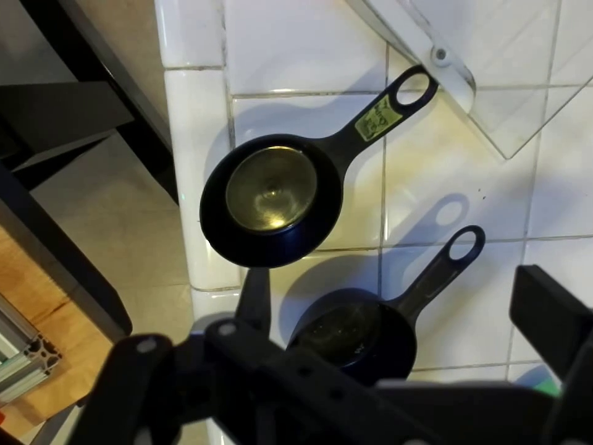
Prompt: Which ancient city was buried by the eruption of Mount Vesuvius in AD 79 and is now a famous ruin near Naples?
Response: The city was Pompeii.

Prompt: From the viewpoint of this shot, is the point at [440, 402] under 2.4 inches away? Write 1 for yes and 0 for no.
Response: 0

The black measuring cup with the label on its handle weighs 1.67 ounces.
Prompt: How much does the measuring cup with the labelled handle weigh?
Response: 1.67 ounces

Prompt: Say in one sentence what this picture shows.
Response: Two black measuring cups with looped handles sit on a white tiled counter, with dark gripper parts in the foreground.

Prompt: Report the depth value at the bowl at pixel [355, 327]. Round it. Spell it out.
Response: fourteen inches

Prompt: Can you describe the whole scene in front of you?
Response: A white tiled countertop holds two black measuring cups, one with a yellowish-green label on its handle, and a clear flat-sided object with a white handle-like part is at the upper right. Dark gripper parts cover much of the bottom of the view. Beyond the counter's edge on the left are a beige floor, dark furniture-like shapes and a wooden surface with a metal piece on it.

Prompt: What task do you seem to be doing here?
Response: Possibly handling measuring cups

